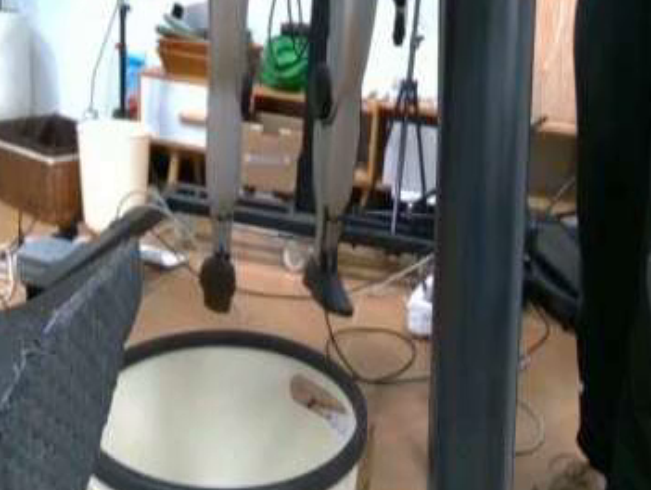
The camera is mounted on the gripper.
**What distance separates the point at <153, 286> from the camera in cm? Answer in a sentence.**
The estimated depth of the point at <153, 286> from the camera is 179 centimetres.

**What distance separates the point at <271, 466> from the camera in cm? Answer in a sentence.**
The estimated depth of the point at <271, 466> from the camera is 59 centimetres.

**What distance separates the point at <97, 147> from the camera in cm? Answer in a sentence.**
The estimated depth of the point at <97, 147> from the camera is 202 centimetres.

